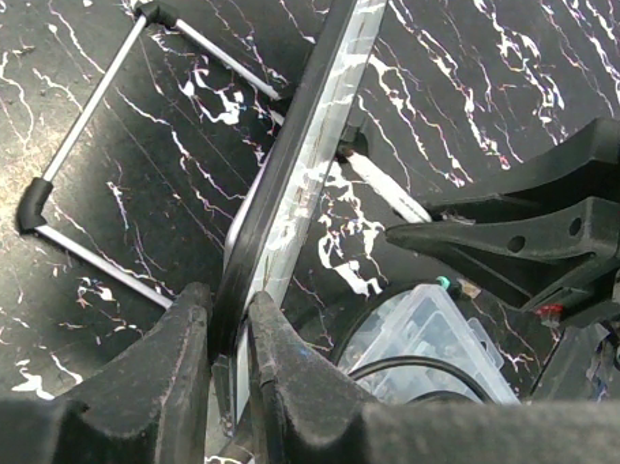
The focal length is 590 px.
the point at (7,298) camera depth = 27 centimeters.
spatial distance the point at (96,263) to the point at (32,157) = 6 centimeters.
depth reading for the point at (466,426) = 3 centimeters.
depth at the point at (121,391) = 8 centimeters.
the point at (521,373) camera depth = 48 centimeters.
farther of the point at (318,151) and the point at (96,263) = The point at (96,263).
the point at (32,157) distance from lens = 28 centimeters.
